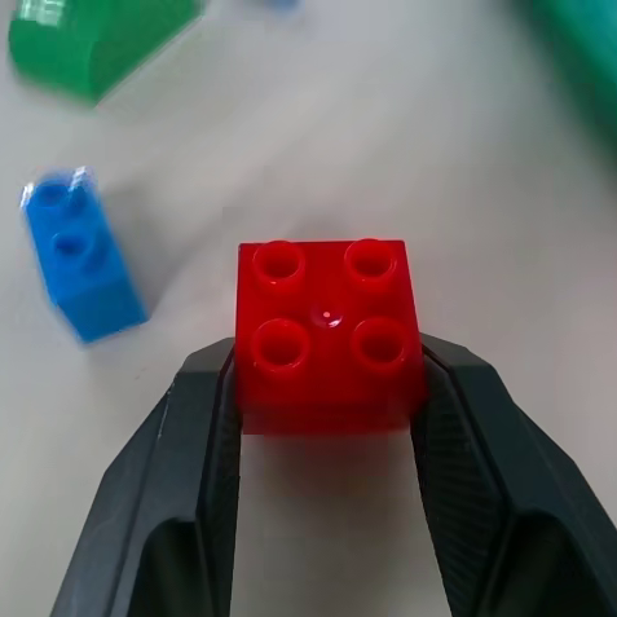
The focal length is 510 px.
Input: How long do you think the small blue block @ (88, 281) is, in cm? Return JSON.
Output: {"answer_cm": 3.6}
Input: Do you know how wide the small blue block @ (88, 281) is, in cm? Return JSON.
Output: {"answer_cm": 1.5}
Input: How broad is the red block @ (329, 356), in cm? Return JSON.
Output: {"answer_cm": 3.0}
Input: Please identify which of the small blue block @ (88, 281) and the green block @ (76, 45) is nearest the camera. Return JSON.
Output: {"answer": "small blue block"}
